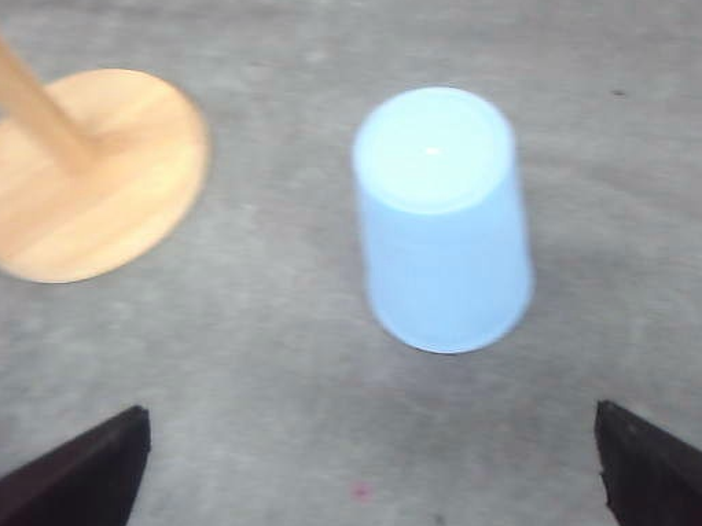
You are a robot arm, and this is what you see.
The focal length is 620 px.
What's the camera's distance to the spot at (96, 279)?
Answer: 355 millimetres
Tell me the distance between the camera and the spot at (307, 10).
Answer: 428 millimetres
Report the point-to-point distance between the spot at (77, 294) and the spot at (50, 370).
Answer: 44 millimetres
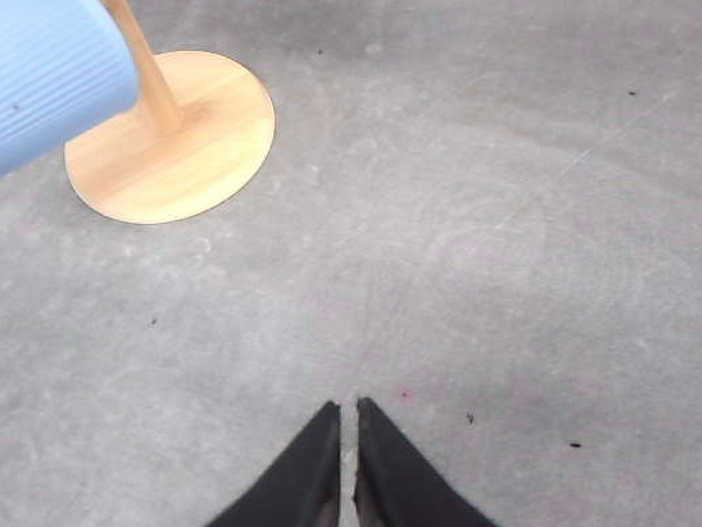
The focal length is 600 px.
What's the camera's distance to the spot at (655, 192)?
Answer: 377 millimetres
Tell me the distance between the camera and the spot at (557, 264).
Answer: 360 millimetres
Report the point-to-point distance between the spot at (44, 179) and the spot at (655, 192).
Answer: 410 millimetres
